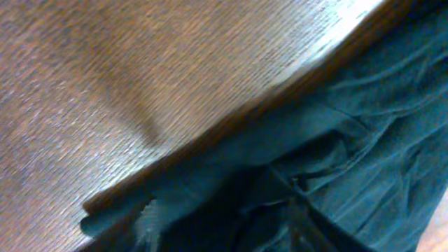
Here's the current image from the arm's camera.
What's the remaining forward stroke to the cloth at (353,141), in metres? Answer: 0.039
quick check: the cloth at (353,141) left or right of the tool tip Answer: right
